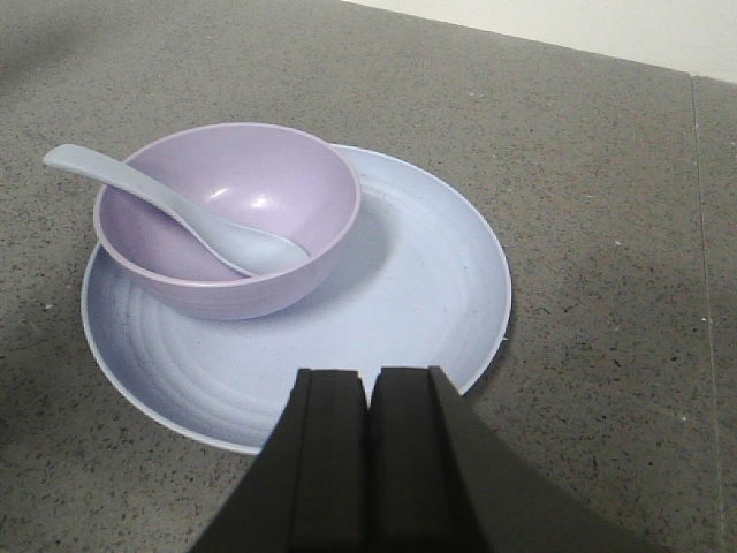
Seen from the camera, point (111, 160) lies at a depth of 30 centimetres.
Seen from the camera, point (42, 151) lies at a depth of 42 centimetres.
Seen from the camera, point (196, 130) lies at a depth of 34 centimetres.
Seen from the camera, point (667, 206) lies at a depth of 41 centimetres.
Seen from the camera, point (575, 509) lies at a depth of 7 centimetres.
